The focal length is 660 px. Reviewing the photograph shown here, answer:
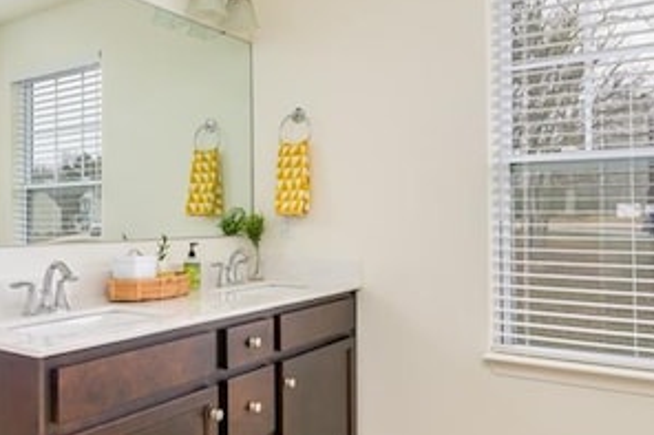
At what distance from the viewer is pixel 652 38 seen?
237 cm

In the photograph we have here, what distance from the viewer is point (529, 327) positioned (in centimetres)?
258

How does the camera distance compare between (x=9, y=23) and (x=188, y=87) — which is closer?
(x=9, y=23)

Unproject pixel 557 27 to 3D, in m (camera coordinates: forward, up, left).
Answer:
(2.54, 0.69, -0.82)

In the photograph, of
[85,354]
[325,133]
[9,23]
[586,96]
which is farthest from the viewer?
[325,133]

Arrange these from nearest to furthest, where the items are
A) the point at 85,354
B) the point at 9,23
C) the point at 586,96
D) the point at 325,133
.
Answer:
the point at 85,354, the point at 9,23, the point at 586,96, the point at 325,133

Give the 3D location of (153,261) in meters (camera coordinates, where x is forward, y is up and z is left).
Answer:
(2.34, -0.16, 0.64)

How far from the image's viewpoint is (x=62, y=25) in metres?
2.18

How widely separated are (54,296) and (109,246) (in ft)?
1.17

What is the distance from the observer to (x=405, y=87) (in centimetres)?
275

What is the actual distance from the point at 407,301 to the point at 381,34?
1.12m

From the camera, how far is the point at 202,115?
112 inches

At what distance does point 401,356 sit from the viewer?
9.10 ft

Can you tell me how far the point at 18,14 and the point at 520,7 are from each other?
181 centimetres

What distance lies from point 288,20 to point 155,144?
899 mm

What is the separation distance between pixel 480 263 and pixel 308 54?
47.0 inches

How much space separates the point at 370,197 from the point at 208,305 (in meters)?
0.95

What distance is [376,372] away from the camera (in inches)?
111

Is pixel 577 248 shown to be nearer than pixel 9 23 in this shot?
No

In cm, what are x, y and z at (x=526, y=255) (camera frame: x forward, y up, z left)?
(259, -14, -74)

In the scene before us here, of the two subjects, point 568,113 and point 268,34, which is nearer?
point 568,113

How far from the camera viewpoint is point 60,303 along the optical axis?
2.06 meters

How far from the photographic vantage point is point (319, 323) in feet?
8.41
